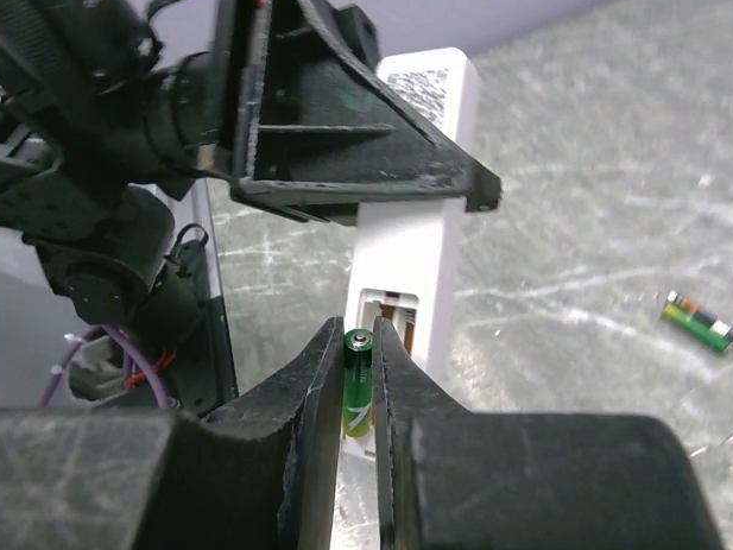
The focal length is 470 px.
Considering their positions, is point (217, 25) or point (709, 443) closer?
point (217, 25)

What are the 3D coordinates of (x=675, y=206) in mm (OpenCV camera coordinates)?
(261, -58, 386)

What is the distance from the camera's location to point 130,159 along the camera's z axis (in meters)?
0.241

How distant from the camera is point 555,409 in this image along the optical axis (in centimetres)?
30.8

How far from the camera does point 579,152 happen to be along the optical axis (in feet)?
1.480

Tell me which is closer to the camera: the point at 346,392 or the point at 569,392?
the point at 346,392

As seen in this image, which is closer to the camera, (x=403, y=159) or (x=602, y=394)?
(x=403, y=159)

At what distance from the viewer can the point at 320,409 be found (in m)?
0.088

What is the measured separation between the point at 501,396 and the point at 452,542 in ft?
1.028

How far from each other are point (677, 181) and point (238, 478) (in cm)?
46.5

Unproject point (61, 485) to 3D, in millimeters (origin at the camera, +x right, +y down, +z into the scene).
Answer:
(-21, 14, 32)

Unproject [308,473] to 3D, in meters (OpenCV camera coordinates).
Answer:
(-0.009, 0.032, 0.075)

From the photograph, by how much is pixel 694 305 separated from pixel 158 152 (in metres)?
0.352

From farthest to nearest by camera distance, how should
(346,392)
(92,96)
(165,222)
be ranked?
(165,222) → (92,96) → (346,392)

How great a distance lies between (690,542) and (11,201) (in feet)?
1.060

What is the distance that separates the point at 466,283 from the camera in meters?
0.387

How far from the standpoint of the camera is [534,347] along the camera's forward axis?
0.339 metres

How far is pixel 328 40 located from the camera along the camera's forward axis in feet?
0.558

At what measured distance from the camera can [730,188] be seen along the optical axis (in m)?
0.383

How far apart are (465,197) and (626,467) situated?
0.461ft

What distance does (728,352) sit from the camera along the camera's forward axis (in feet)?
0.994

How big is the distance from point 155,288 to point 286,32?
251 mm

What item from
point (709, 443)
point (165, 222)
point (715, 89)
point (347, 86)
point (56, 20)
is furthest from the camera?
point (715, 89)
